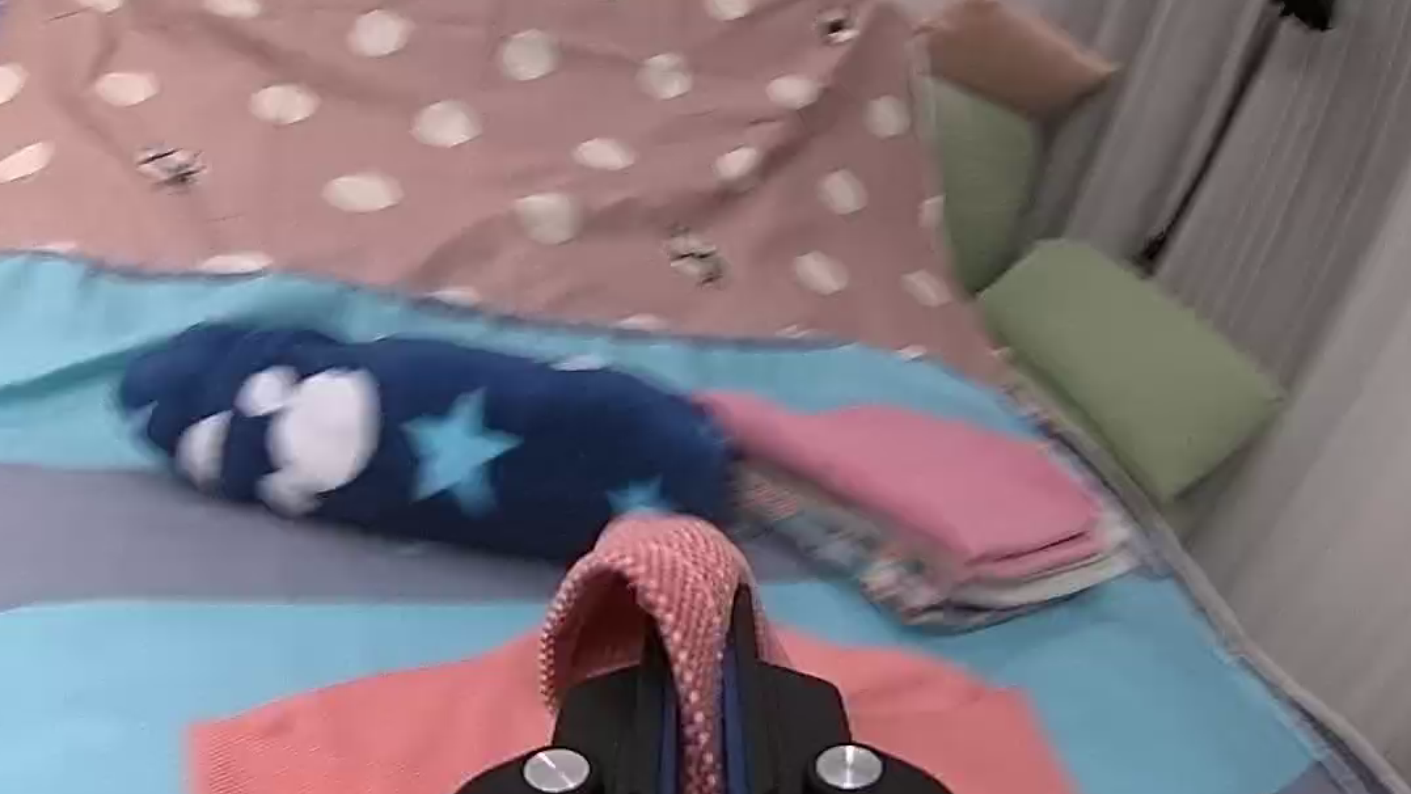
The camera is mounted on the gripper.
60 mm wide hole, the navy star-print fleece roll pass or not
No

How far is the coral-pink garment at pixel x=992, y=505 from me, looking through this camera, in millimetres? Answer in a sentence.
The coral-pink garment at pixel x=992, y=505 appears at a camera distance of 474 mm.

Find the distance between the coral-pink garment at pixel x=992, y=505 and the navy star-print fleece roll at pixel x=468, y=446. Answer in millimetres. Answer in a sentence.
The distance of the coral-pink garment at pixel x=992, y=505 from the navy star-print fleece roll at pixel x=468, y=446 is about 310 mm.

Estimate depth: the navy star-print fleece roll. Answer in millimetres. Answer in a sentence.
From the lens, the navy star-print fleece roll is about 391 mm away.

